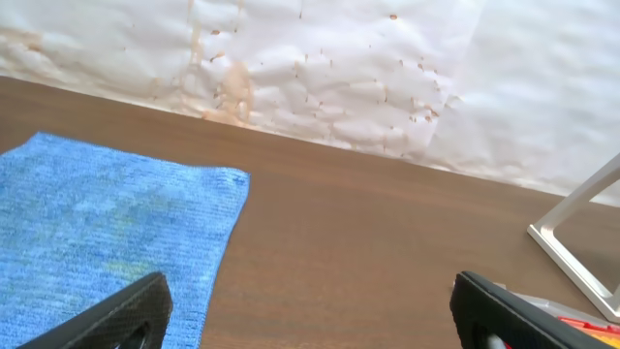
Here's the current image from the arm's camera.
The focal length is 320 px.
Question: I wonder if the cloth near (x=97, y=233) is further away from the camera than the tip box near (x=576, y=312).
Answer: Nope.

